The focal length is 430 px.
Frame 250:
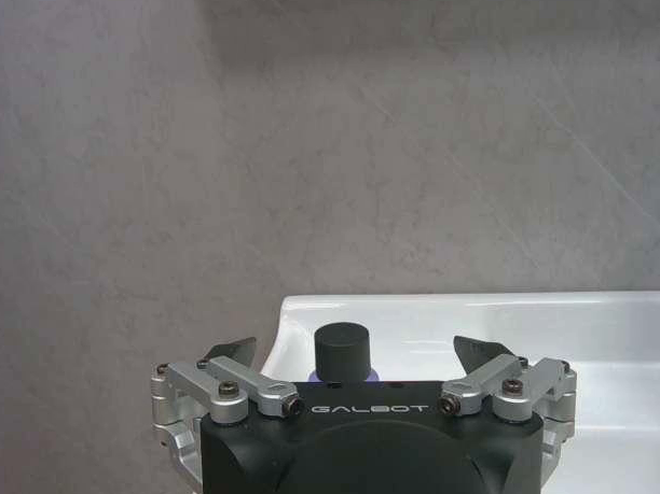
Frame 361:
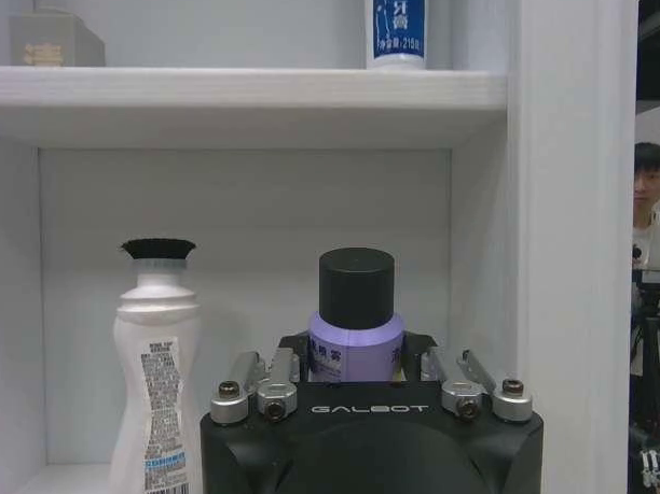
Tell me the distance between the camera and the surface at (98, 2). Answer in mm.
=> 264
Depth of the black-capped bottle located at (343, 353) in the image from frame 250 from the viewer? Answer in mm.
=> 246
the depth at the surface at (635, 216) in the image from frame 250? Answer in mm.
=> 411
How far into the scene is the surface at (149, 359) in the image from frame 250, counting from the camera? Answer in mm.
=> 527
